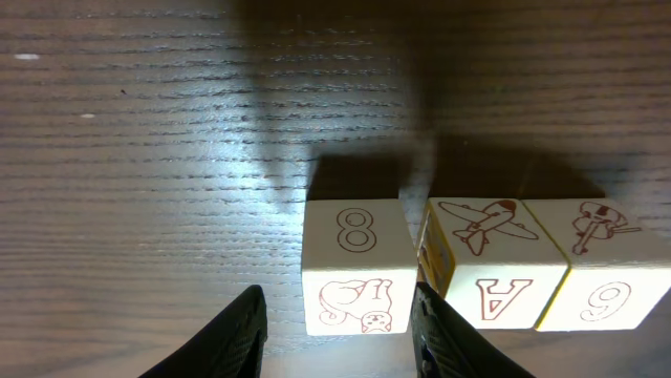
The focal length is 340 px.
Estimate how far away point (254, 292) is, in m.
0.09
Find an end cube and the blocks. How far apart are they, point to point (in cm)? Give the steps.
End cube: pixel (608, 264), depth ≈ 8.8 cm
Blocks: pixel (356, 267), depth ≈ 8.5 cm
Offset across the image ≈ 6.6 cm
Depth offset = 8.8 − 8.5 = 0.3 cm
Distance = √(offset across the image² + depth offset²) = √(6.6² + 0.3²) = 6.6 cm
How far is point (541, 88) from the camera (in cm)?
9.0
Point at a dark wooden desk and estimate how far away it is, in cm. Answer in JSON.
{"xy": [158, 126], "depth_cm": 9.4}
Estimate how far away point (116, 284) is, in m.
0.13
